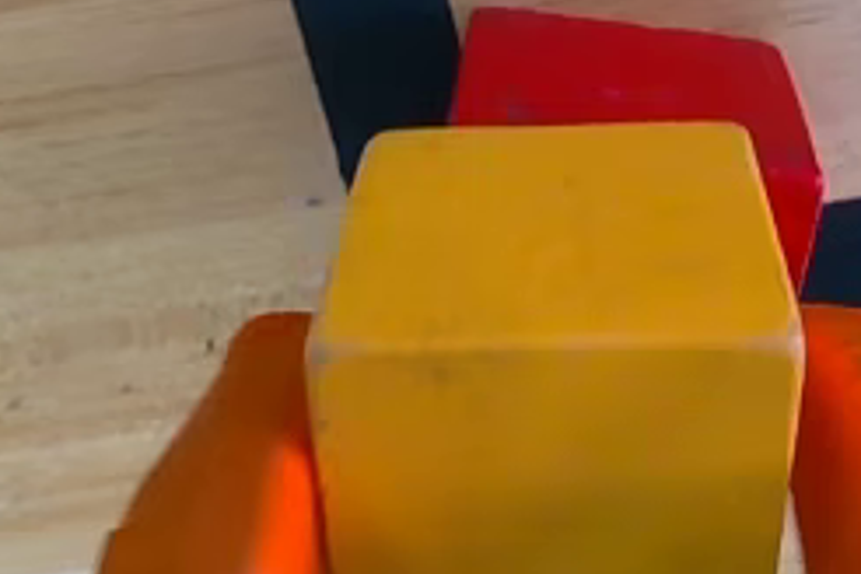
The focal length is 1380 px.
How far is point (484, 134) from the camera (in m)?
0.137
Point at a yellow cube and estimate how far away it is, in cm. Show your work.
Pixel: (554, 390)
Endpoints: (313, 406), (796, 406)
Size in the image = 796 - 313 = 483 px
Actual size ~ 4.0 cm
Distance = focal length * actual size / size in the image = 1380 * 4.0 / 483 = 11.4 cm
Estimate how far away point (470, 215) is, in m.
0.126
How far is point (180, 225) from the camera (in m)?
0.194
